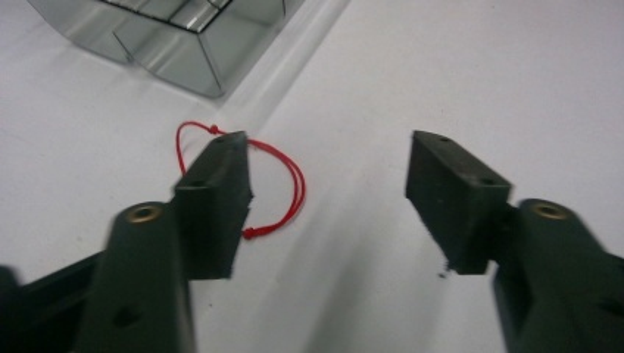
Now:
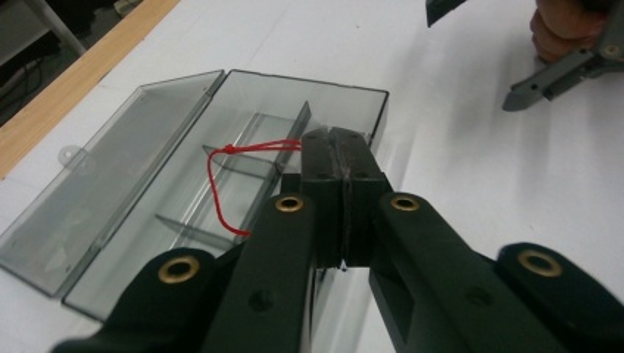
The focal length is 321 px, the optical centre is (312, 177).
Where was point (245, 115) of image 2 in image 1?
out of view
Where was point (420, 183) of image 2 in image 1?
out of view
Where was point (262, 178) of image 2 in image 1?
out of view
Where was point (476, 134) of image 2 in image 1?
out of view
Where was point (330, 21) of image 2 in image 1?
out of view
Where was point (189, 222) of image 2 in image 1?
out of view
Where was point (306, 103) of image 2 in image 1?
out of view
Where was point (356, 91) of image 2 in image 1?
out of view
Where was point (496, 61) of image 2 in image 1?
out of view
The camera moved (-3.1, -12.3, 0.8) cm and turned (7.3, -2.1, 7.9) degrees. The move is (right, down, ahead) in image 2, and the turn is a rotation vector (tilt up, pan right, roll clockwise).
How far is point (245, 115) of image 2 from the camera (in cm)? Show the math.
Match in image 1: out of view, so can't triangulate
Estimated depth ≈ 26.9 cm
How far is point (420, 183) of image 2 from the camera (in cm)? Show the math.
Match in image 1: out of view, so can't triangulate
Estimated depth ≈ 21.9 cm
